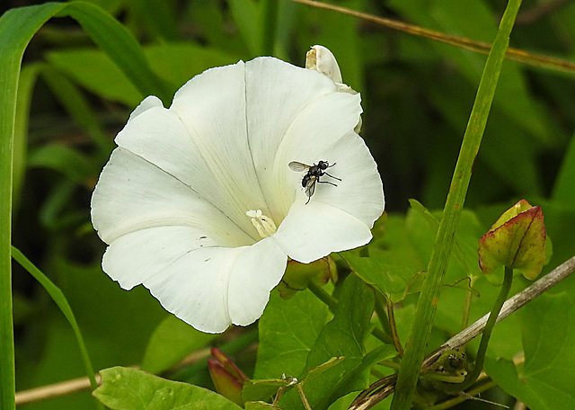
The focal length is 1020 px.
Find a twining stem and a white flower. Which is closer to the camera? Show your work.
Twining stem: at (485, 335), depth ≈ 17.8 cm
White flower: at (232, 190), depth ≈ 20.2 cm
Compare the depths: 17.8 < 20.2
Closer to the camera: twining stem
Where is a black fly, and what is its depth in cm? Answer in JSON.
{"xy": [313, 175], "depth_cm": 17.8}
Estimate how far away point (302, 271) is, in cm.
17.9
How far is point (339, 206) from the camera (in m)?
0.174
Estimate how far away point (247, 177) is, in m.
0.201
